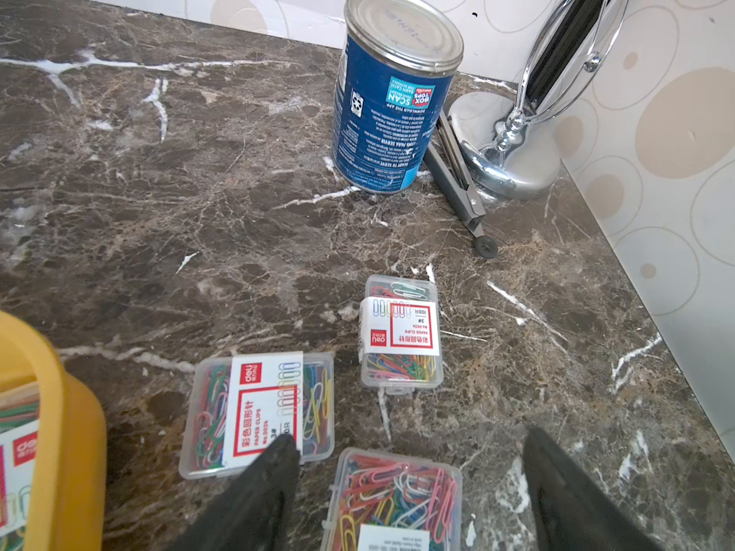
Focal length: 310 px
Prompt: If the blue-labelled tin can at <404, 48> stays put, which way does the yellow storage tray at <61, 508> go to reach it, right or left?
Response: right

Prompt: Which side of the image would the yellow storage tray at <61, 508> move toward on its way to the chrome hook stand at <502, 129>, the left or the right?
Response: right

Prompt: Answer farther or closer: relative to the camera, which way must the blue-labelled tin can at <404, 48> move to reach the yellow storage tray at <61, 508>?
Response: closer

Prompt: With the chrome hook stand at <502, 129> as the destination, does the yellow storage tray at <61, 508> travel closer to the camera or farther from the camera?
Response: farther

